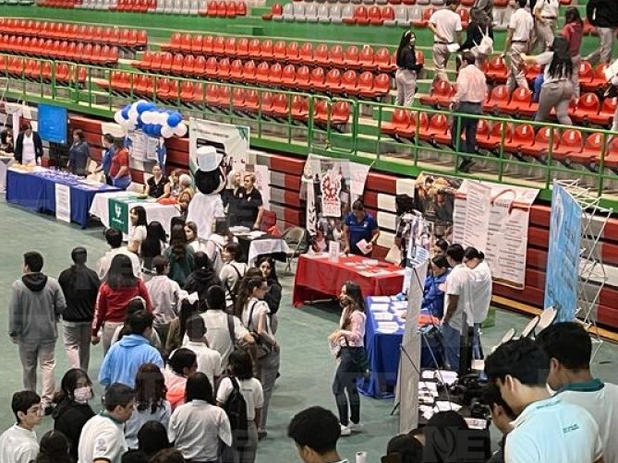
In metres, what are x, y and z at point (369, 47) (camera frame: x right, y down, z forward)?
(1.15, -3.54, 21.82)

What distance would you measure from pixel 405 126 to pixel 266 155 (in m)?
2.36

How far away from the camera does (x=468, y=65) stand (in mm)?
15846

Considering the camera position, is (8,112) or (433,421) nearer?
(433,421)

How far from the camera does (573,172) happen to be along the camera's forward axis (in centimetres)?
1408

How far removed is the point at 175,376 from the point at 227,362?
1.64 ft

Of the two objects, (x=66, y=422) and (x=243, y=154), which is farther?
(x=243, y=154)

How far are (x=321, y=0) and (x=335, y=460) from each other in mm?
21770

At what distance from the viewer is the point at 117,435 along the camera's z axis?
6.67m

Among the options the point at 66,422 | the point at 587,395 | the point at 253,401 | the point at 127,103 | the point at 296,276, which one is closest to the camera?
the point at 587,395

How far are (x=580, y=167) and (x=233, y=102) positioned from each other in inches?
316

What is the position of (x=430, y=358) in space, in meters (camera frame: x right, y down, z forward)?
(1.14, 1.19, 10.64)

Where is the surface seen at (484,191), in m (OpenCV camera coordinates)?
(2.19, -0.50, 14.17)

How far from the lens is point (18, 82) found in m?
27.4

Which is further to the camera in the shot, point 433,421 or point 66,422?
point 66,422

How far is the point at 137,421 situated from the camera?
7652 millimetres

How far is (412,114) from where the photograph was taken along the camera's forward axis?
17.6 m

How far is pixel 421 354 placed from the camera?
10.3 metres

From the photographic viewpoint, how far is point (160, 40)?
28.5 meters

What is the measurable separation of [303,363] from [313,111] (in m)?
7.04

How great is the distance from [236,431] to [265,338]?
147 cm

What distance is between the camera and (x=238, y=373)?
8.04m

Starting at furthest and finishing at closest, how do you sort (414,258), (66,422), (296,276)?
1. (296,276)
2. (414,258)
3. (66,422)
